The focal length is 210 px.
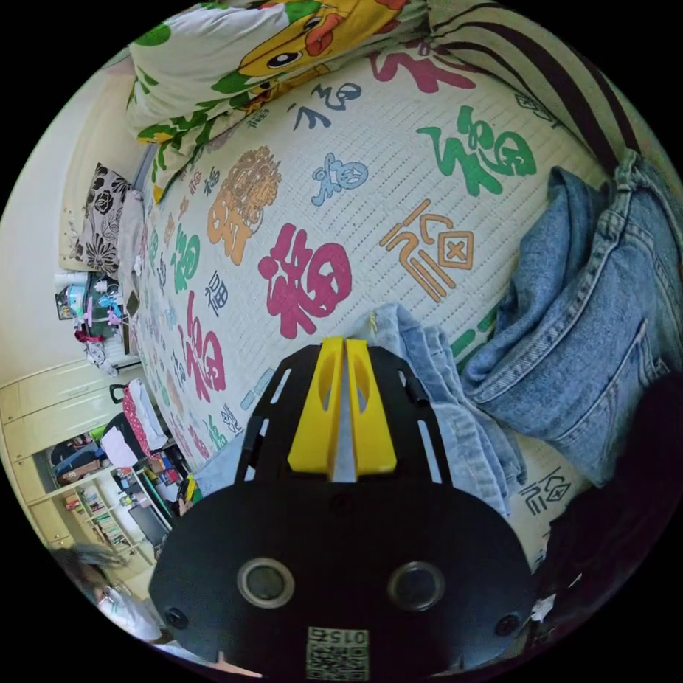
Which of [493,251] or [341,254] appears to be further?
[341,254]

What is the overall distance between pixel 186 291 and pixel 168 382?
0.447 m

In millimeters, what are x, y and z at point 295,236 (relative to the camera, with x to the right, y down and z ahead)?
(-55, -123, 226)

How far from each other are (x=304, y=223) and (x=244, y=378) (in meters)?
0.246

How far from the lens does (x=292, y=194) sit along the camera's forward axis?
21.7cm

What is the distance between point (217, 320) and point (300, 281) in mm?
195

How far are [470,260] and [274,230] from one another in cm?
22.5

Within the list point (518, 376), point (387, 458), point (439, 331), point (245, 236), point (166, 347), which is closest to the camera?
point (387, 458)

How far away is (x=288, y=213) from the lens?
0.737 ft

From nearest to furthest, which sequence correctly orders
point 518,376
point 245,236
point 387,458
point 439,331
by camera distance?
point 387,458
point 518,376
point 439,331
point 245,236

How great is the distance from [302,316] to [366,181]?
0.163 meters

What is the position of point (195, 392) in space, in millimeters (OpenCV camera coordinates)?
(-364, 125, 441)

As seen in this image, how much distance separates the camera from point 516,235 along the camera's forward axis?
0.128 meters

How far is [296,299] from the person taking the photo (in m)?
0.239

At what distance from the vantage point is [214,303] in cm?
32.6

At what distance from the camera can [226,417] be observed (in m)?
0.376

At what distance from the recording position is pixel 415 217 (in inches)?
6.50

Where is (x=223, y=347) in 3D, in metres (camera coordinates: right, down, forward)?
(-0.203, 0.009, 0.330)

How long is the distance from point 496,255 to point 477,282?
31mm

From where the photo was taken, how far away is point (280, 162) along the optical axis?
0.217 meters

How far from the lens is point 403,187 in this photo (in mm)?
163

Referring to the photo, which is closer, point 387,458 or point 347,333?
point 387,458

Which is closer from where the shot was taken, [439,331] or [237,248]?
[439,331]
